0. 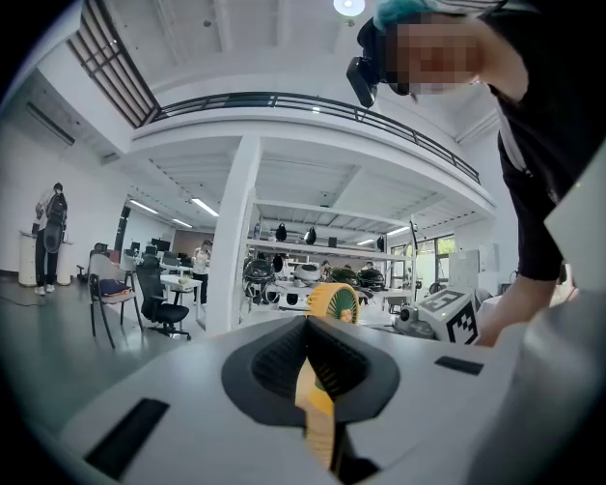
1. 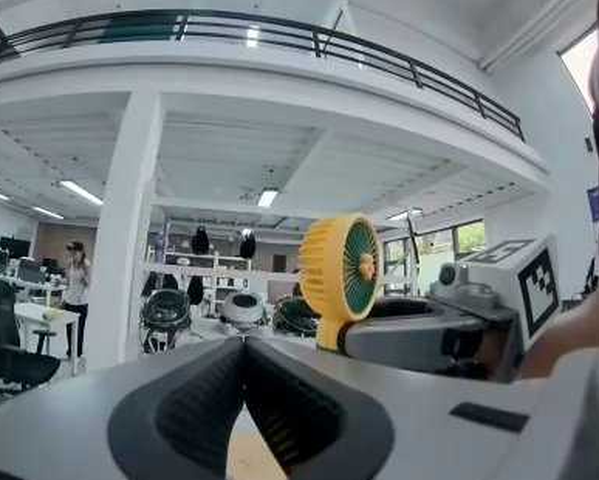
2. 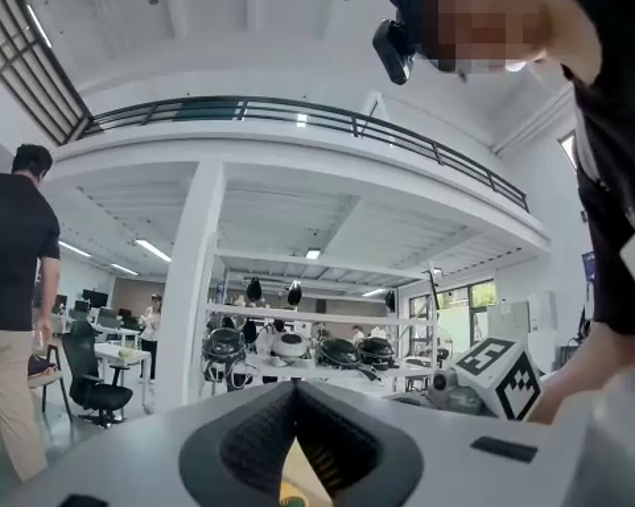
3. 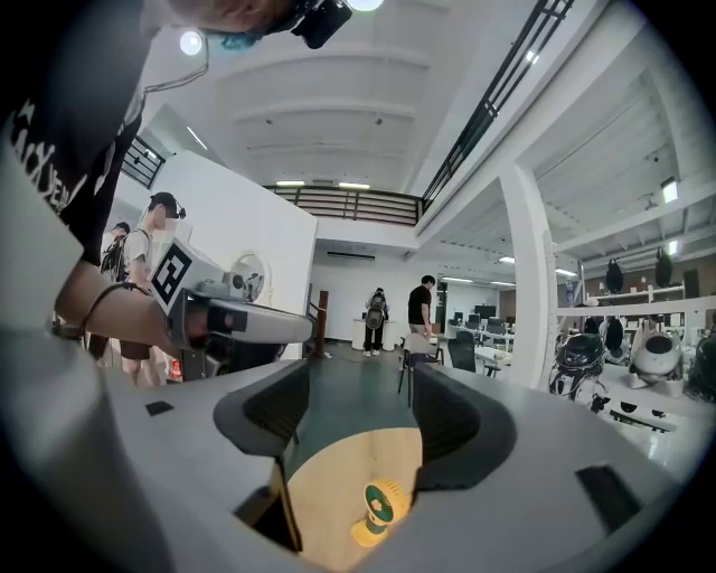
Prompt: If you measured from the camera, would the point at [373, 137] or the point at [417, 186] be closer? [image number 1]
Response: point at [373, 137]

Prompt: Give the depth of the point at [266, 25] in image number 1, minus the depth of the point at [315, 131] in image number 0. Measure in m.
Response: 0.38

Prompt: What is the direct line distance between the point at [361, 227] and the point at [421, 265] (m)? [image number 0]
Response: 4.78

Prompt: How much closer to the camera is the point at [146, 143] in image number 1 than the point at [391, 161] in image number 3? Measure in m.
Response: 3.74

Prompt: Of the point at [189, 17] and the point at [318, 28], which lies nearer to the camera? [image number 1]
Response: point at [189, 17]

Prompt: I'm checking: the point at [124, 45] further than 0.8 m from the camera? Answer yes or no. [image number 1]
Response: yes

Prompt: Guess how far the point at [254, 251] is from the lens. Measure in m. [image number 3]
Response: 1.80

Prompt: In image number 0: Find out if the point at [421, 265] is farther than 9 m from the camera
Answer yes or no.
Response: no

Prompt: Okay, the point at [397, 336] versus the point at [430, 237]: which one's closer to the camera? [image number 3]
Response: point at [430, 237]

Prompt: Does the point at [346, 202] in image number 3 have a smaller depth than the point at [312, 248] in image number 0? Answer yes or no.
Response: no

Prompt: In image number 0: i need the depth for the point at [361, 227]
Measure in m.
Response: 2.06

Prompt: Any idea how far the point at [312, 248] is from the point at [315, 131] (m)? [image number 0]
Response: 1.40

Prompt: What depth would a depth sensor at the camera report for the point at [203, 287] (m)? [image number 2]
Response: 1.28

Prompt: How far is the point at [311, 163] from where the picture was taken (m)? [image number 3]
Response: 5.41

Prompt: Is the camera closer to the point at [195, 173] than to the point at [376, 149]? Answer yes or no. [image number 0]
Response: no

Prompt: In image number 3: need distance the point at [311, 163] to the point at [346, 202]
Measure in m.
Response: 3.52

